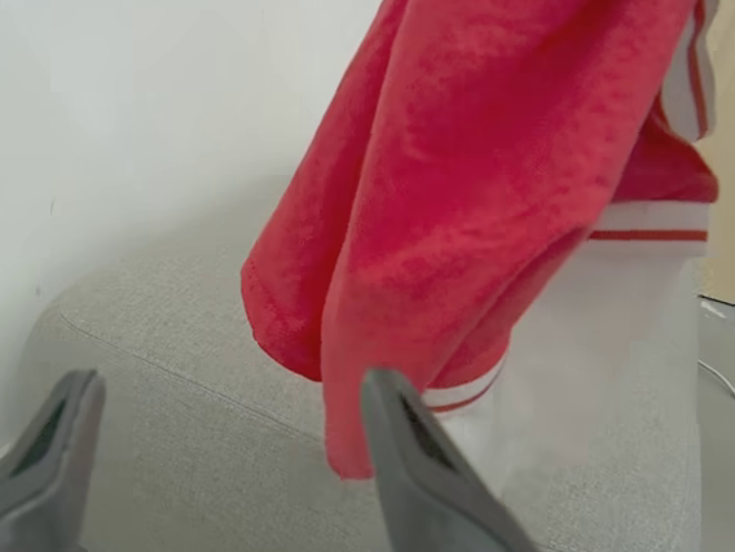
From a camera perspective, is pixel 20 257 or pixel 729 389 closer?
pixel 20 257

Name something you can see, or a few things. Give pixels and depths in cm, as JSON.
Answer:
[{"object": "seat", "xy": [192, 414], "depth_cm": 46.3}, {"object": "hanging clothing", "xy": [489, 127], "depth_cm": 18.6}]

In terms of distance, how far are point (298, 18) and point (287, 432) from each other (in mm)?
786

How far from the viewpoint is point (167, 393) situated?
47.1 centimetres

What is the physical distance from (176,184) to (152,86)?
0.152 m

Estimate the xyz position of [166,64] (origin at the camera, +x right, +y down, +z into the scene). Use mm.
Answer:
(-246, -264, 774)

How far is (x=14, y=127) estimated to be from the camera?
579 mm

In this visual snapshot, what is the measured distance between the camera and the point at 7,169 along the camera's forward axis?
0.582 metres

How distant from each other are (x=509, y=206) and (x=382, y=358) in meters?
0.057

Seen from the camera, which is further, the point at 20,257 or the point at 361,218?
the point at 20,257

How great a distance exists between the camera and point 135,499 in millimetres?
487

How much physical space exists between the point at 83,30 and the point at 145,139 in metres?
0.166

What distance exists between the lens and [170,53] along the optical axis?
2.536ft

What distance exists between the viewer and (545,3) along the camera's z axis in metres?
0.176

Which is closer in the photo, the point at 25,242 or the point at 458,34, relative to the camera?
the point at 458,34

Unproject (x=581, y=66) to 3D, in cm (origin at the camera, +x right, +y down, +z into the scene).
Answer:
(5.3, -5.2, 18.1)

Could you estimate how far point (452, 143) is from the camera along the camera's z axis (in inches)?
7.40

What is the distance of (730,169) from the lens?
61.78 inches
